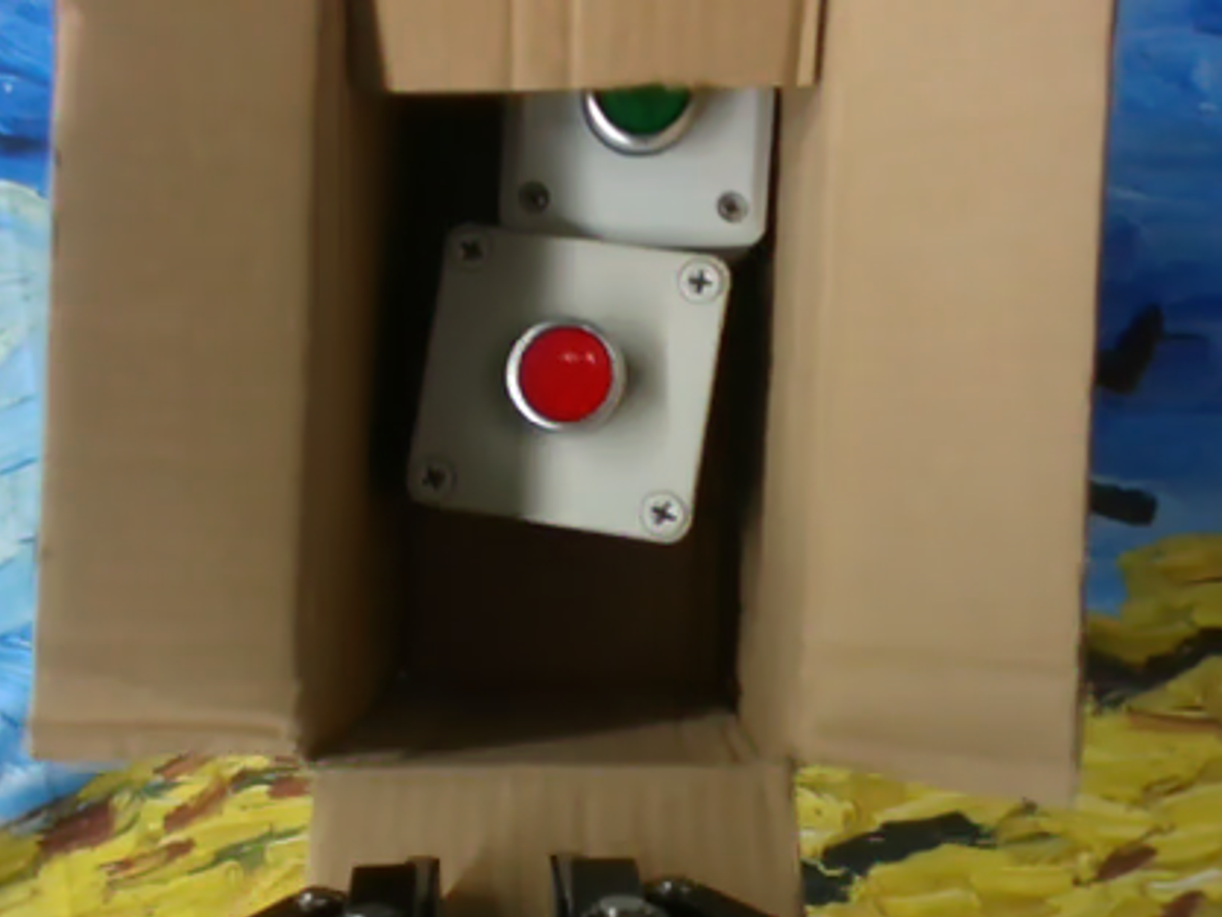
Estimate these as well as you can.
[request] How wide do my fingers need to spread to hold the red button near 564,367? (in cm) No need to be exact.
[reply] It's about 3 cm across.
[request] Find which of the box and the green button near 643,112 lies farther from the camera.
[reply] The farther one is the box.
